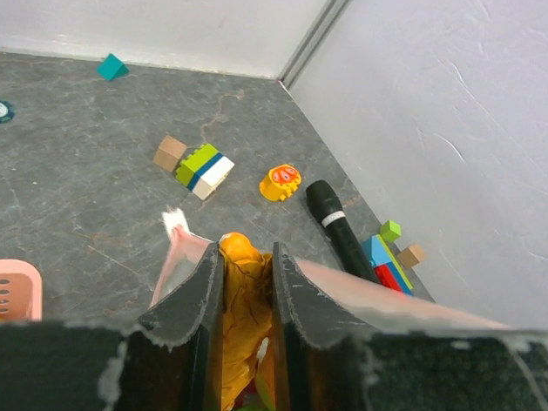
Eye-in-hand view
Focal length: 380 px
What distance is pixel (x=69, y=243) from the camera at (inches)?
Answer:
14.7 in
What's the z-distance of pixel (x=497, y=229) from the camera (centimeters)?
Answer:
58.8 cm
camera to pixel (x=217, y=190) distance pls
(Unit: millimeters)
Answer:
526 mm
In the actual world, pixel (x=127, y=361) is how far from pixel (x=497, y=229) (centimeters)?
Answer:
66.0 cm
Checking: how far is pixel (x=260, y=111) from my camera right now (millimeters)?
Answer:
700 mm
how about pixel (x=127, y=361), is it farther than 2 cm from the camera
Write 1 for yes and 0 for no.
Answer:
1
